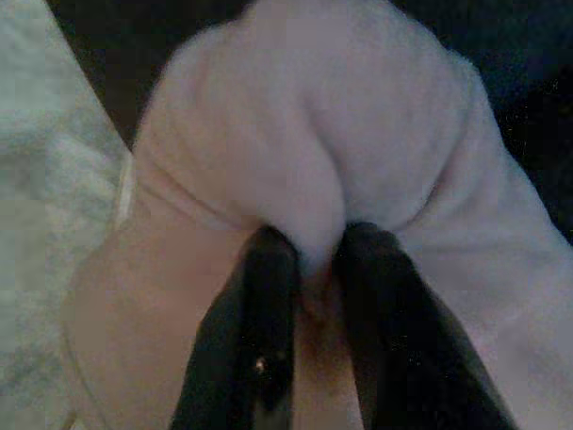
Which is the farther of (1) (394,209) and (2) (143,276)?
(2) (143,276)

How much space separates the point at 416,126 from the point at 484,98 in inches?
0.82

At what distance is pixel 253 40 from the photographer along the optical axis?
7.9cm

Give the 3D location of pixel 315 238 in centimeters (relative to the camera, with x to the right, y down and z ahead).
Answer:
(0.6, 0.5, 8.2)

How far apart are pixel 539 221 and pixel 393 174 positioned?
49mm

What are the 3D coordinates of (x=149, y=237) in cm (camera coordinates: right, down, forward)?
(-4.5, 0.7, 12.4)

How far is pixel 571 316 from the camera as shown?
97mm

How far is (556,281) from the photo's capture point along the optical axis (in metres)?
0.099

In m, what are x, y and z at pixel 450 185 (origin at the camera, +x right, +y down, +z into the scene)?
(0.043, -0.008, 0.098)

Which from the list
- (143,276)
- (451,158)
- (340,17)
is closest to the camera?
(340,17)

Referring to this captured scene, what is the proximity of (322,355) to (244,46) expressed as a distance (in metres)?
0.070

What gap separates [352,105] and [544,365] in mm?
81

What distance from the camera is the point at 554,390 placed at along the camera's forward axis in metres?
0.092

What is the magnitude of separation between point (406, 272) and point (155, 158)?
79mm

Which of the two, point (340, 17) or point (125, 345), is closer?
point (340, 17)

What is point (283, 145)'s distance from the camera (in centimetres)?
7.9

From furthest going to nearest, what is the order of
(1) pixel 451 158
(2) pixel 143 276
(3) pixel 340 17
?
(2) pixel 143 276 → (1) pixel 451 158 → (3) pixel 340 17

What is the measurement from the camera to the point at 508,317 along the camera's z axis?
97 mm

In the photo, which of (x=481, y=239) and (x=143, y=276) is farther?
(x=143, y=276)

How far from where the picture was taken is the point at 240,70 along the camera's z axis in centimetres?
8.1

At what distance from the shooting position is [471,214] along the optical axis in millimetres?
101

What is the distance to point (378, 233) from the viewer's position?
8.2 centimetres

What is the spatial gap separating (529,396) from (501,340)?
14mm
